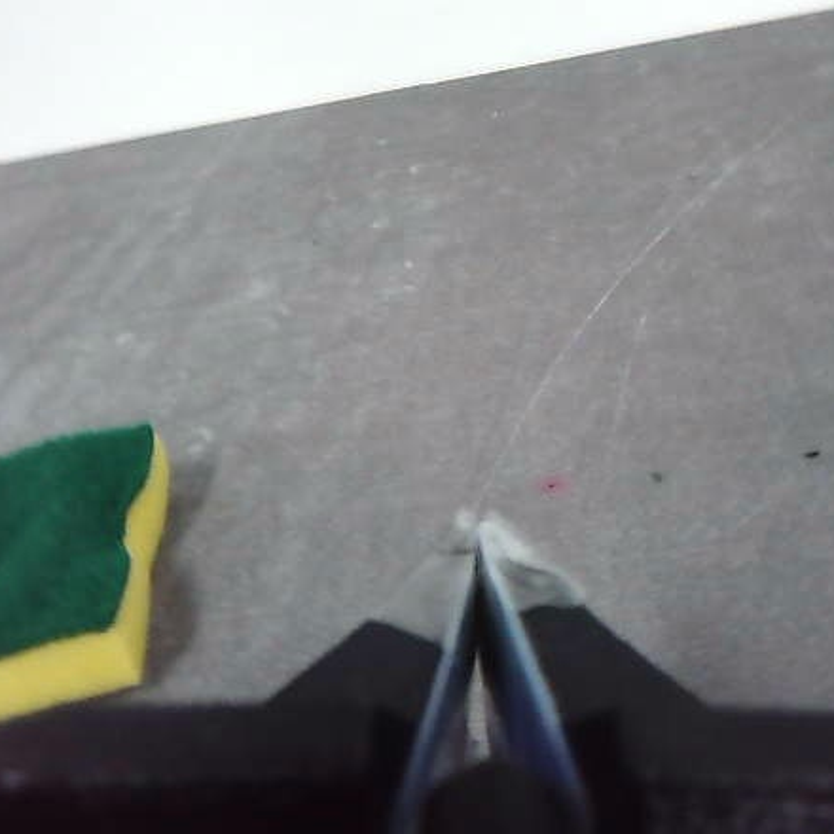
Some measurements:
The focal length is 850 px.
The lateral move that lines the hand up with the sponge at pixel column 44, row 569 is 13.9 centimetres left.
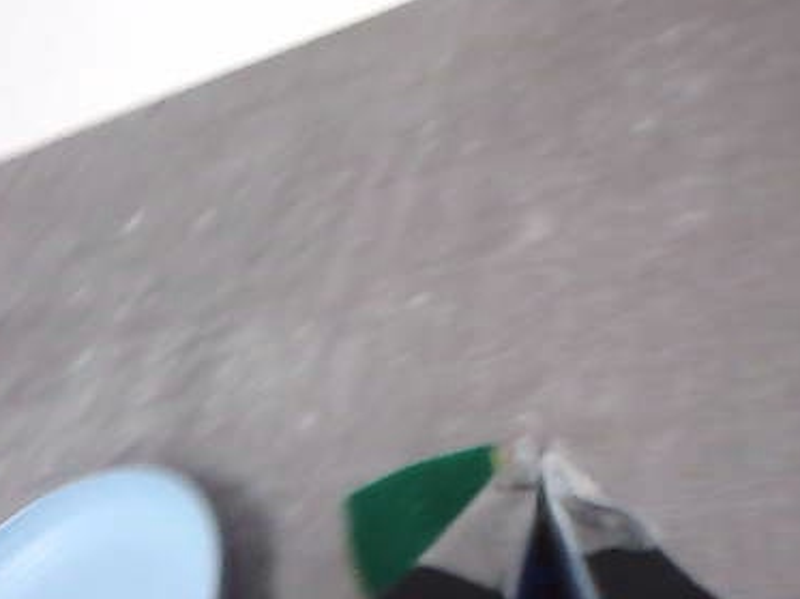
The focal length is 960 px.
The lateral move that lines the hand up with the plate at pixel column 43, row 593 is 24.2 centimetres left.
